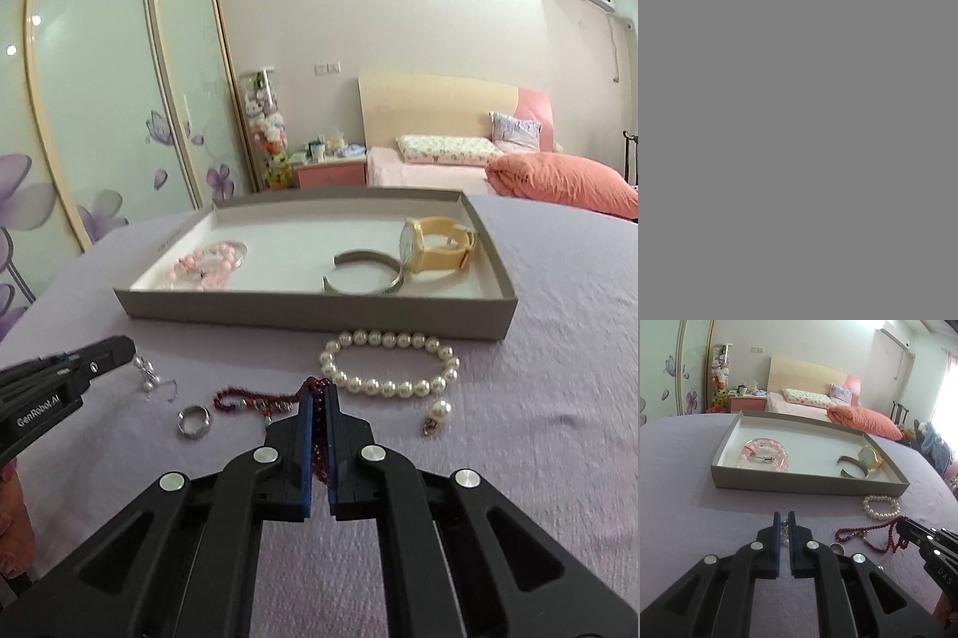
Operator: Along the optical axis, what's the offset from the cloth at (x=830, y=513) to pixel (x=906, y=416) in millimeters? Number only.
Robot: 2001
Operator: what is distance of the grey tray at (x=797, y=484) to the camera
In millimeters, please. Number only.
Robot: 182
Operator: which one is more distant pixel (x=749, y=412) or pixel (x=723, y=462)
Robot: pixel (x=749, y=412)
Operator: How far into the scene is pixel (x=831, y=398), counting from the camera in millimeters? Number only.
Robot: 1955
